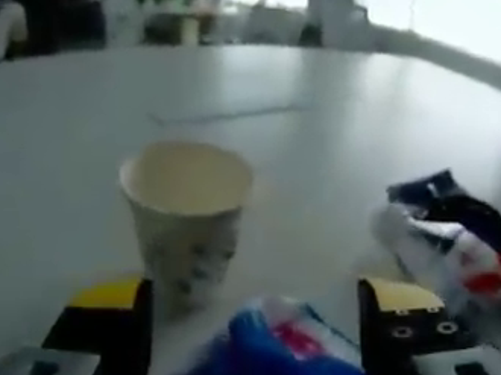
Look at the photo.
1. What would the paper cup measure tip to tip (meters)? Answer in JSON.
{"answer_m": 0.090}
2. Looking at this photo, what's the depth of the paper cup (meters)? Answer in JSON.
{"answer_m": 0.195}
